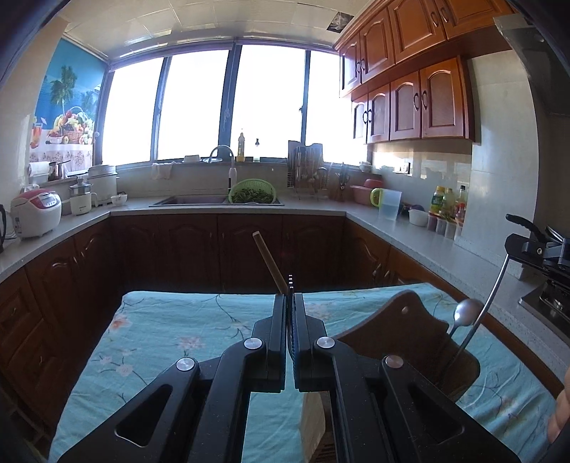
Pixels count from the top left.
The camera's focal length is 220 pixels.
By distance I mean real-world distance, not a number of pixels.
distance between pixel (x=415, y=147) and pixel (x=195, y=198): 63.2 inches.
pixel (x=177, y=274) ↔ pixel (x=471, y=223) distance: 59.2 inches.
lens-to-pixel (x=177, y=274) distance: 46.4 inches.
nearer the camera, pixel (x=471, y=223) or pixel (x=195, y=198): Pixel (x=471, y=223).
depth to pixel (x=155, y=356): 9.6 inches.
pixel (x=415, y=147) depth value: 45.8 inches.
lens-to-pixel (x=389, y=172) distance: 61.6 inches.
